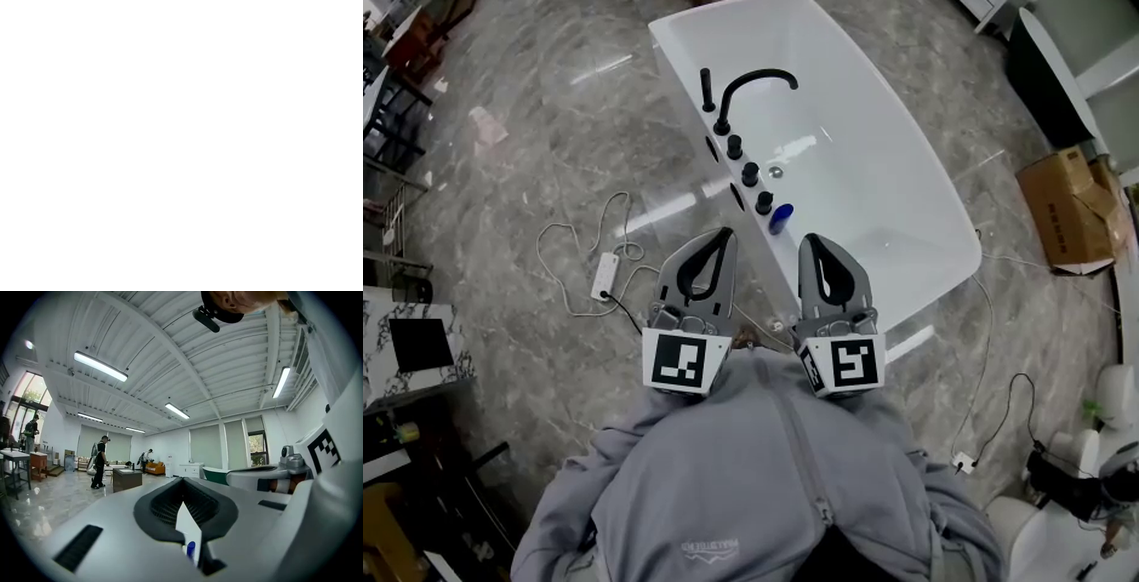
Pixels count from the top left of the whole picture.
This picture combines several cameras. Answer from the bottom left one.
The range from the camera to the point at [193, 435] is 4.22 m.
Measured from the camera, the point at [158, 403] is 2.75 m away.
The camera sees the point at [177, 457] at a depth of 4.39 m.
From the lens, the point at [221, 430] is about 3.53 m away.
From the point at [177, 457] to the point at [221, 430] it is 2.57 m.
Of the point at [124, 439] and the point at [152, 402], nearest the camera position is the point at [152, 402].
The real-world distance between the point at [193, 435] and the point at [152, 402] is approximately 2.48 m.
